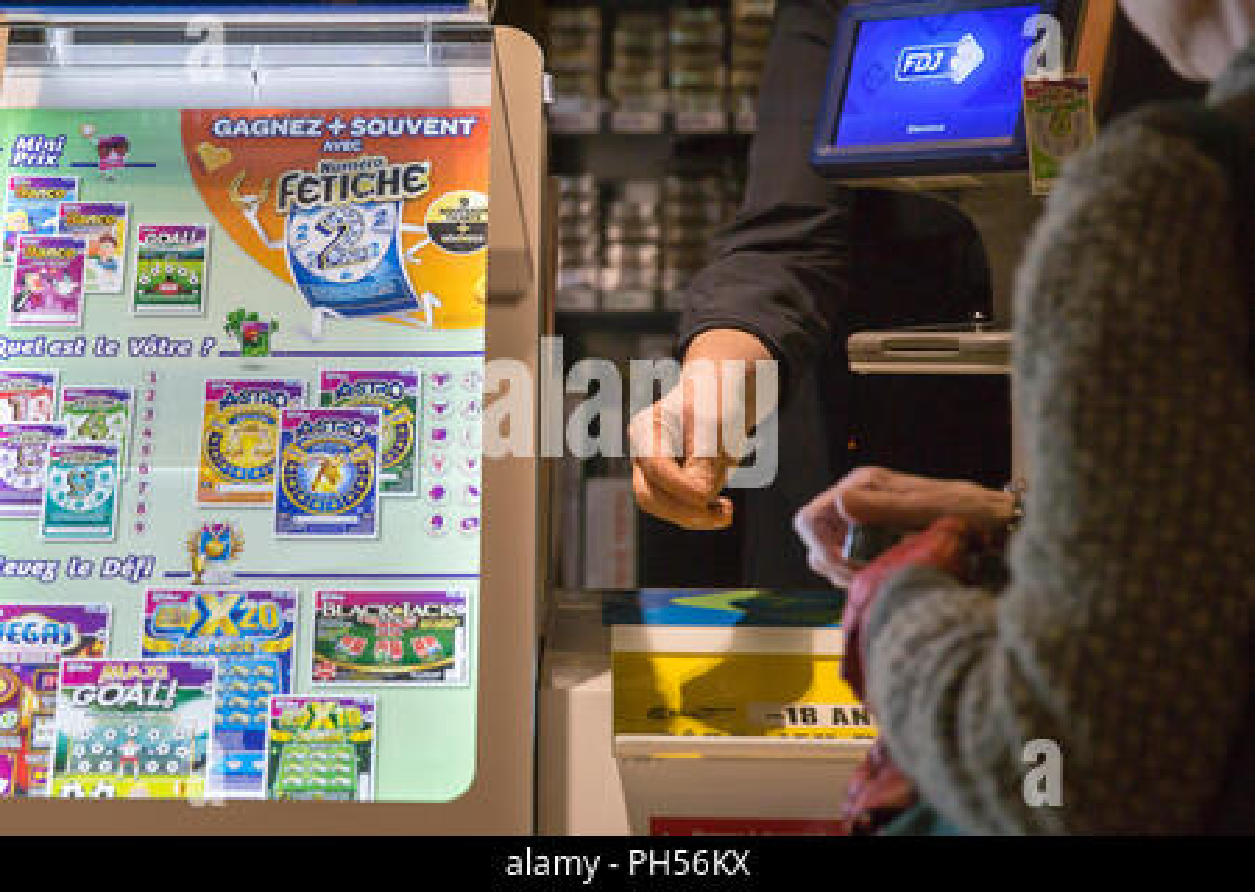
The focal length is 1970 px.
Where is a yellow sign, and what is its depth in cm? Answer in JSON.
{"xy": [737, 695], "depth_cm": 170.1}
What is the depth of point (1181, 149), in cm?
117.4
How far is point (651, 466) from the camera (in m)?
1.772
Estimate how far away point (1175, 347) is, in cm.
116.2
